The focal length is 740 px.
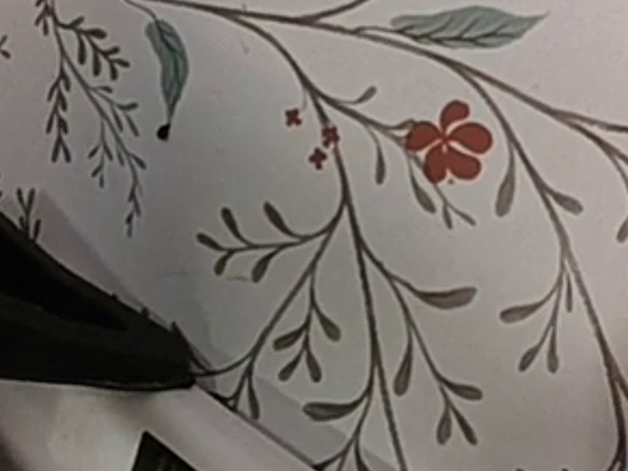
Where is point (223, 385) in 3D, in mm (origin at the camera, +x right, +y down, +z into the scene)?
(-19, 32, 155)

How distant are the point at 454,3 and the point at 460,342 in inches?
2.44

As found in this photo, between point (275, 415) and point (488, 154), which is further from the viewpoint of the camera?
point (275, 415)

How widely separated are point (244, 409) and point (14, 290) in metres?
0.06

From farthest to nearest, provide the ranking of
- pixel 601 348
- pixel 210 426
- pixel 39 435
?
1. pixel 39 435
2. pixel 210 426
3. pixel 601 348

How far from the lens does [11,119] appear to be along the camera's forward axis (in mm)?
198

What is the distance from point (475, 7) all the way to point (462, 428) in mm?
76

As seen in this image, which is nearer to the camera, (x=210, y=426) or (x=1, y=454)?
(x=210, y=426)

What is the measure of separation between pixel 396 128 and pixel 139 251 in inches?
2.72

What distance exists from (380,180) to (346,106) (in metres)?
0.02

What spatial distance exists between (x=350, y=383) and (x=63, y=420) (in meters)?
0.07

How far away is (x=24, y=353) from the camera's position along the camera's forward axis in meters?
0.12

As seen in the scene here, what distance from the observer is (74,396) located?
0.507 feet

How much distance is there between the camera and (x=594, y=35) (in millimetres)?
117

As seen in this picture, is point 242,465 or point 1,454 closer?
point 242,465

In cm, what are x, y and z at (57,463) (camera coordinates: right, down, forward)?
(-5.9, 5.2, 15.7)

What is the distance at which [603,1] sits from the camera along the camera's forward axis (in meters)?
0.12

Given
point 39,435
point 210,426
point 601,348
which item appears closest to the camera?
point 601,348

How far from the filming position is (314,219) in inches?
5.70

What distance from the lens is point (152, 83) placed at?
16.9 cm

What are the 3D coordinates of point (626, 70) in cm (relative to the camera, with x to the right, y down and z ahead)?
(5.2, -2.8, 11.4)

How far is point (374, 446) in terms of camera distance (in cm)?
13.6

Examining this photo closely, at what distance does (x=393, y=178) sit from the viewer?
0.14m
